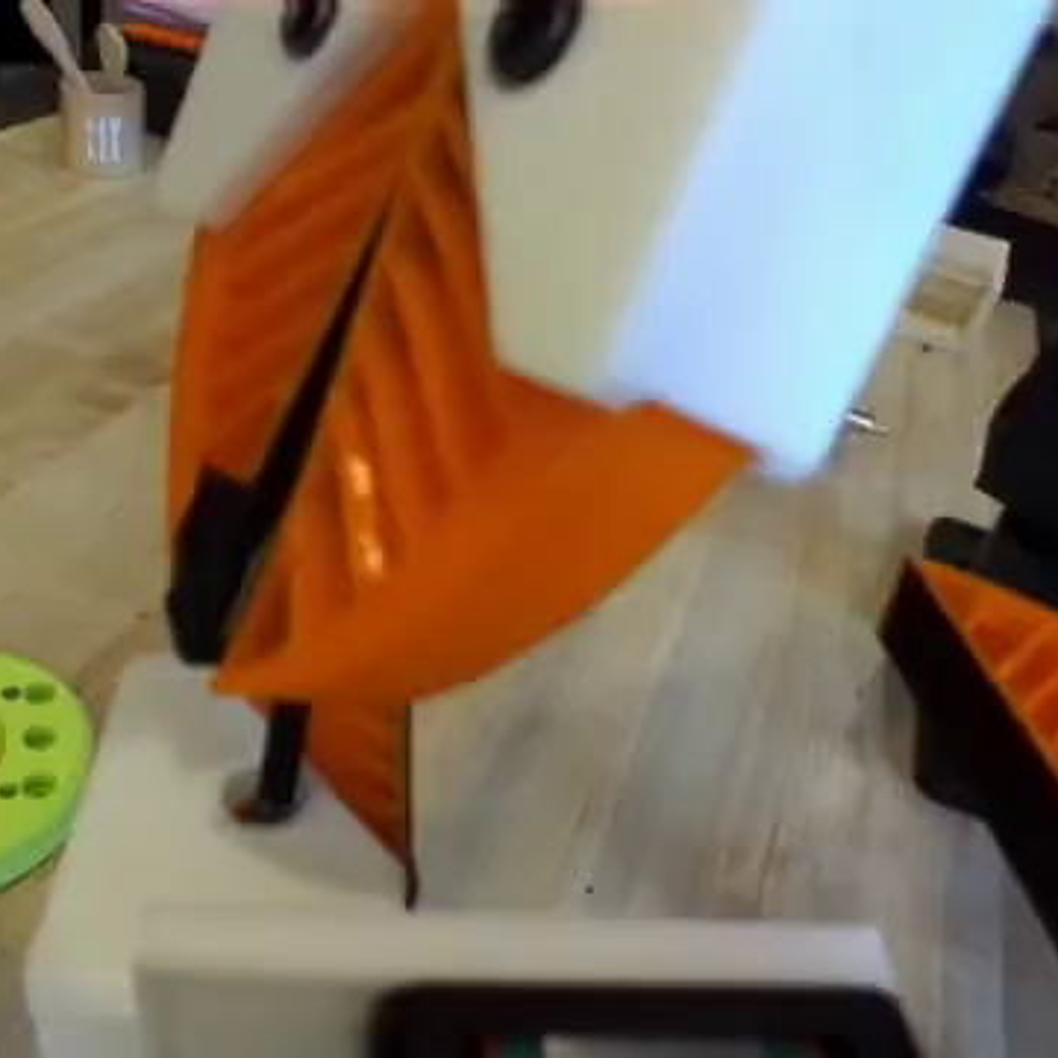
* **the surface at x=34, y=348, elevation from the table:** 0 inches
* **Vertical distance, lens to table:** 11 inches
